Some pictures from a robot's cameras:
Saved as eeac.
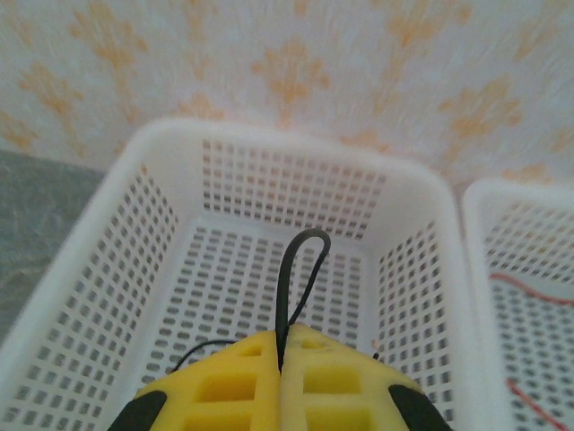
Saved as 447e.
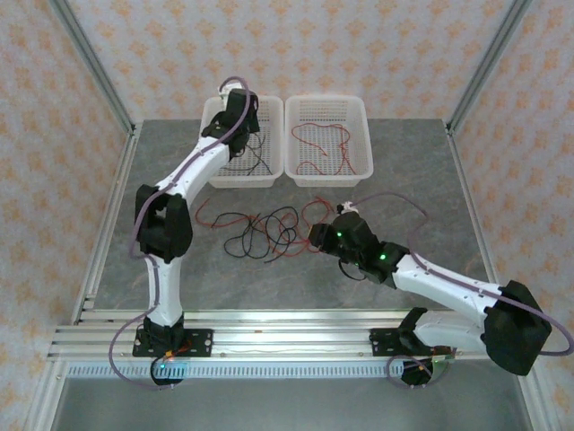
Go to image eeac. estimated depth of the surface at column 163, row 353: 29 centimetres
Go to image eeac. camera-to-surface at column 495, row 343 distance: 22 centimetres
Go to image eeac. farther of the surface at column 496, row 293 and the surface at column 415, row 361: the surface at column 496, row 293
